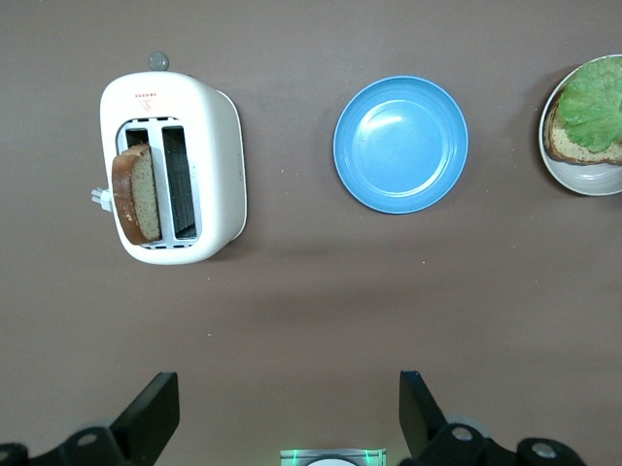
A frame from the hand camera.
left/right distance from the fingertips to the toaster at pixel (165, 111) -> 15.3 centimeters to the left.
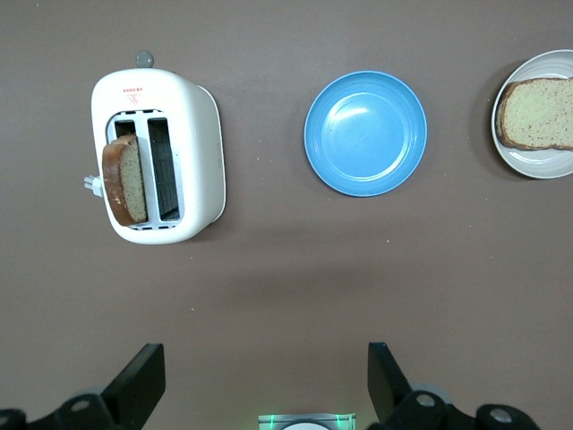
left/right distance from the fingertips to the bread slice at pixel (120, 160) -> 18.0 centimeters to the left.
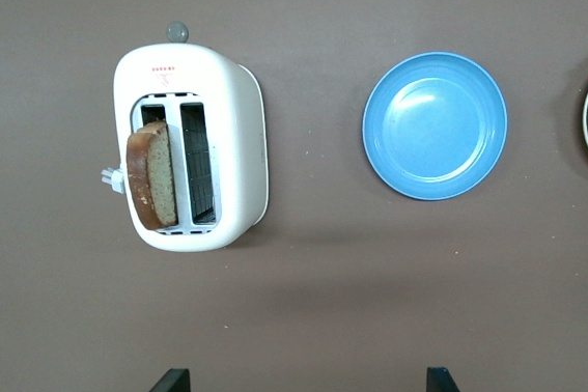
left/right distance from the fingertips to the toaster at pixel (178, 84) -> 14.9 centimeters to the left.
